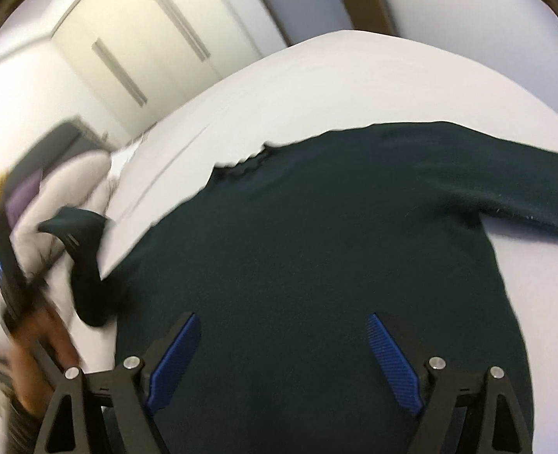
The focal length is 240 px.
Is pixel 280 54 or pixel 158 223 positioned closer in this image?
pixel 158 223

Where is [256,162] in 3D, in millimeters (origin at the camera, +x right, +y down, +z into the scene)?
(-34, -96, 346)

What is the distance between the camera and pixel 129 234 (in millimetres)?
481

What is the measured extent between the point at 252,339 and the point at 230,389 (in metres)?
0.05

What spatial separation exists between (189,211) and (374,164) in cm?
27.2

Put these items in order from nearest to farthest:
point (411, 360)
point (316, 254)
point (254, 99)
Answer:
1. point (411, 360)
2. point (316, 254)
3. point (254, 99)

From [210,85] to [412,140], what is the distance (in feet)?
7.63

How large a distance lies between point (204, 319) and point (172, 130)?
100.6 centimetres

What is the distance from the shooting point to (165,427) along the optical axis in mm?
147

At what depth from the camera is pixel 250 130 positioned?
464mm

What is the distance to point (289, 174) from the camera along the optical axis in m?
0.28

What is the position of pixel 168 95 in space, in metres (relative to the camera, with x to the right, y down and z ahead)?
(-1.112, -1.356, 1.969)

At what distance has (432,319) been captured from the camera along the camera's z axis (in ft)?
0.41

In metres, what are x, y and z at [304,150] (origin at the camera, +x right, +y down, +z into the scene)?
(0.033, -0.101, 0.301)

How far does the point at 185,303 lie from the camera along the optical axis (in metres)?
0.23

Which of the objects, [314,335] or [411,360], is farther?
[314,335]

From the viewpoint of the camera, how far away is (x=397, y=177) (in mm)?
203

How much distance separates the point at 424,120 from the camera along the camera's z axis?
0.25 meters

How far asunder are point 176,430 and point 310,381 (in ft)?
0.47

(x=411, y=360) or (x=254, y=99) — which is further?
(x=254, y=99)

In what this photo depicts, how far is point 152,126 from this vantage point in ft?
7.12

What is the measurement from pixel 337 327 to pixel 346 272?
0.142ft

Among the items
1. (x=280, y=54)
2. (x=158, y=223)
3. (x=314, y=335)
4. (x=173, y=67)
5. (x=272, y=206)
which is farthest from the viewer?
(x=173, y=67)
